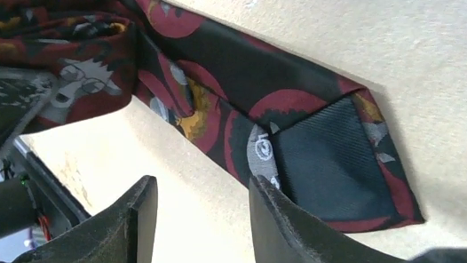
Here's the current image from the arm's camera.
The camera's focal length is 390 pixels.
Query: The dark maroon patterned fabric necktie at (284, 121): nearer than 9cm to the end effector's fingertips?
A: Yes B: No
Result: A
